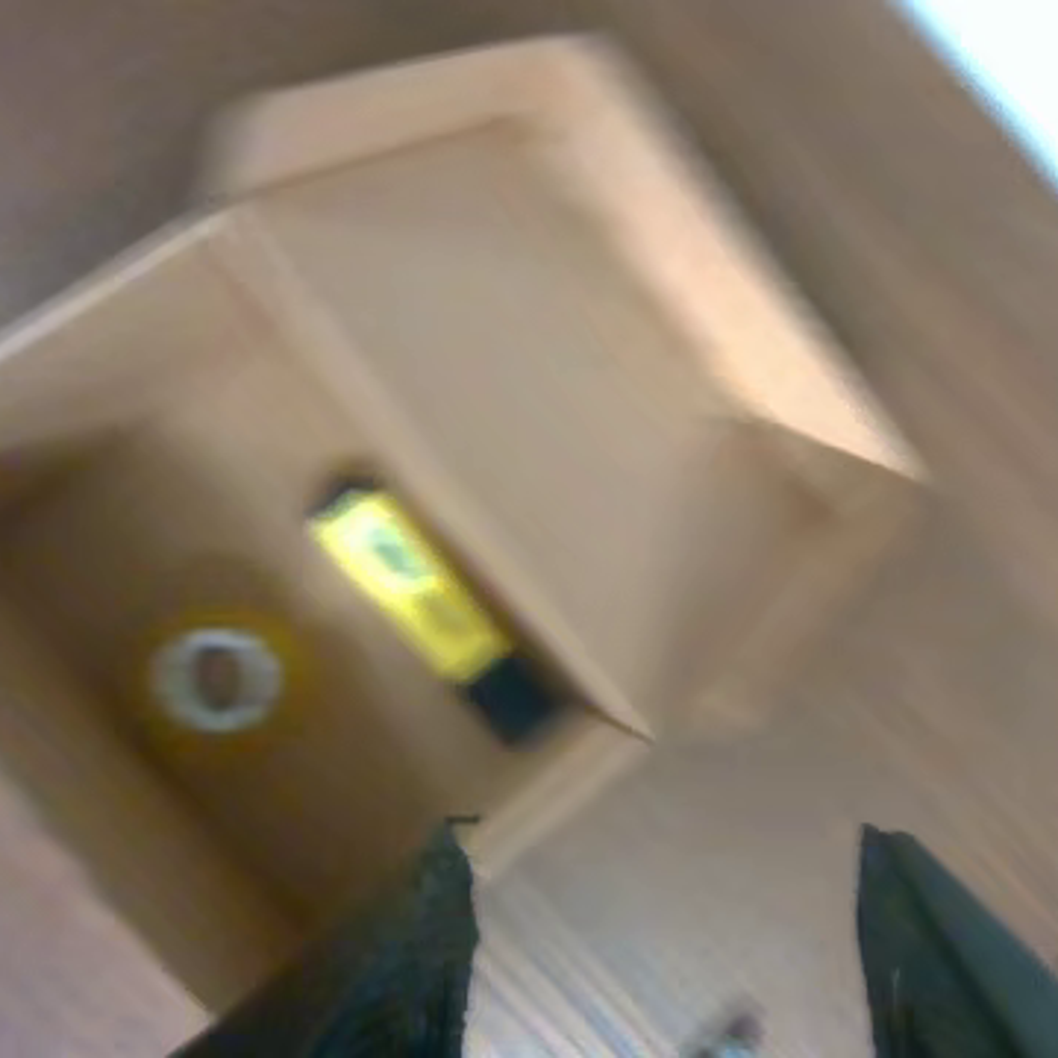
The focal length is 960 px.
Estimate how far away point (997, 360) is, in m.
0.425
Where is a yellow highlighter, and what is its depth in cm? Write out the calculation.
Location: (368, 533)
Edge pixels: (402, 638), (464, 584)
Apparent size = sqrt((464 - 402)**2 + (638 - 584)**2) = 82 px
Actual size ~ 3.0 cm
Depth = focal length * actual size / apparent size = 960 * 3.0 / 82 = 35.1 cm
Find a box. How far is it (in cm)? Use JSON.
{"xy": [465, 307], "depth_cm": 30.3}
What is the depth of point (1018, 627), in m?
0.416
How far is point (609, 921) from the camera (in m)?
0.369
